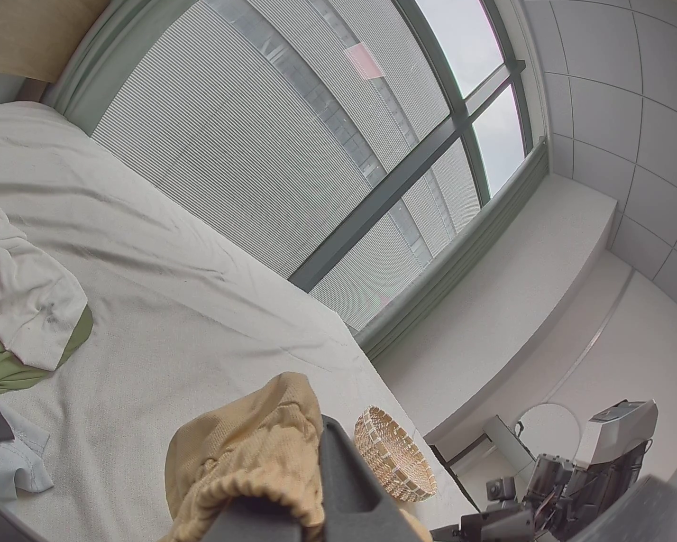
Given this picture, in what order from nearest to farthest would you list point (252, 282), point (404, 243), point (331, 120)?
point (252, 282)
point (331, 120)
point (404, 243)

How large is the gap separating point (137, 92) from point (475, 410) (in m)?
3.24

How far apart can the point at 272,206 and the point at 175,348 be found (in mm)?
1042

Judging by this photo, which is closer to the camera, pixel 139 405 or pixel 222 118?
pixel 139 405

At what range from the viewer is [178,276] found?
1.630 feet

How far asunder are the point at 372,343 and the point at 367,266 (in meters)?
0.66

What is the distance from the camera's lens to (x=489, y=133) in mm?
1660

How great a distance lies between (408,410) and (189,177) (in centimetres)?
215.5

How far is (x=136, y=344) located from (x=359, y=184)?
141.1cm

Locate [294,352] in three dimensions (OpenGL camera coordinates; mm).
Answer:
(-127, -238, -685)

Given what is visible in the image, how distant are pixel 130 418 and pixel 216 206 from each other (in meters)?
1.09

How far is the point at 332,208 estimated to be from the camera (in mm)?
1456

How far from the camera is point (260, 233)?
1294 millimetres

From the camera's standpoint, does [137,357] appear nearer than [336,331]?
Yes

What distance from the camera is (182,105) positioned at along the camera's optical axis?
81.0 centimetres

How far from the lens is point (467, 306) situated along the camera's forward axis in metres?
1.98

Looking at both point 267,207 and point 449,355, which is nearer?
point 267,207

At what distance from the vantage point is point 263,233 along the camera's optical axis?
130.3 centimetres

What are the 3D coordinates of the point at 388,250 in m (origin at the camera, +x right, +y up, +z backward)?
(0.343, 0.144, -1.687)

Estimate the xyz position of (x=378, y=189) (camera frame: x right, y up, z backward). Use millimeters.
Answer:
(257, 510, -1524)

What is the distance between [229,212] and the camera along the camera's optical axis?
114.5cm

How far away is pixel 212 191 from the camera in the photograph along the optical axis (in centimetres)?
105.4

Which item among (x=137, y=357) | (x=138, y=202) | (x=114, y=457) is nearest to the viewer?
(x=114, y=457)
